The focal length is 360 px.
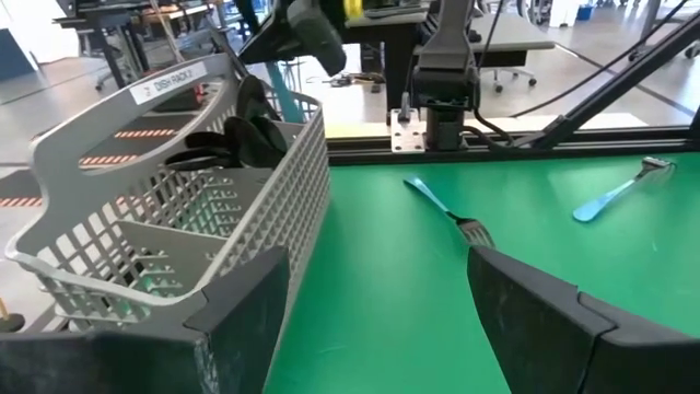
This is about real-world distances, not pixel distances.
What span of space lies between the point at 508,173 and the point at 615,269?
0.20m

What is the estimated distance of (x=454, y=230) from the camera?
406 millimetres

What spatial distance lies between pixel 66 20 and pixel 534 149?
4390mm

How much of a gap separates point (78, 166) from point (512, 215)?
0.41 metres

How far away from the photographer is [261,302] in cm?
7.9

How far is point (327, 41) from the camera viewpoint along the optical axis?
10.66 inches

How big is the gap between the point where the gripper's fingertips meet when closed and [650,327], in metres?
0.06

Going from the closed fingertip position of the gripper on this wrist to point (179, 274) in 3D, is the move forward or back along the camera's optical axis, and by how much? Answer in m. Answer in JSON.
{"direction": "forward", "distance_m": 0.137}

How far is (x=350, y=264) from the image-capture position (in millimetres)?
375

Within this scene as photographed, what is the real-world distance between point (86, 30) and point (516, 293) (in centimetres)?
446.2

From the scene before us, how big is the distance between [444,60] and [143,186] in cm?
38.8

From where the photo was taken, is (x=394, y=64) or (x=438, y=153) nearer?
(x=438, y=153)

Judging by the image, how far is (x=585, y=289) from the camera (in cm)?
32.1

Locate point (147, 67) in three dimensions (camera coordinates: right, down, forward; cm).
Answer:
(-219.9, -142.3, 375.4)

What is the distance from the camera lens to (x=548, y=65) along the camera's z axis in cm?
339.2

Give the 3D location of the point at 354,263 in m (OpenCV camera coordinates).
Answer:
(0.002, 0.066, 0.376)

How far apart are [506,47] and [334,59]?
2.614 ft

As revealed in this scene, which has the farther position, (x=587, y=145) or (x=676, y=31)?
(x=587, y=145)

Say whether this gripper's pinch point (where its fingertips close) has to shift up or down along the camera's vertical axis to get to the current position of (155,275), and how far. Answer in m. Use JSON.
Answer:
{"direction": "down", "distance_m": 0.035}

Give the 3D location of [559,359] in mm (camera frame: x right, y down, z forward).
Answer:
(40, 31, 68)

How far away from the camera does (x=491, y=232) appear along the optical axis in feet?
1.30

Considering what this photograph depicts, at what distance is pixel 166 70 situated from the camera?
28.5 cm

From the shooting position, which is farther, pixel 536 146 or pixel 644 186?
pixel 536 146

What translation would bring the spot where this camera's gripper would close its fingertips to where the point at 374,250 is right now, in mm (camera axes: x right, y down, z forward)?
(14, 35, 282)

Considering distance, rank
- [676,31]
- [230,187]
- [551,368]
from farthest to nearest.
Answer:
[676,31]
[230,187]
[551,368]

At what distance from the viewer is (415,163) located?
542 mm

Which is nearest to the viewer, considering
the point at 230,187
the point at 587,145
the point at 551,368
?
the point at 551,368
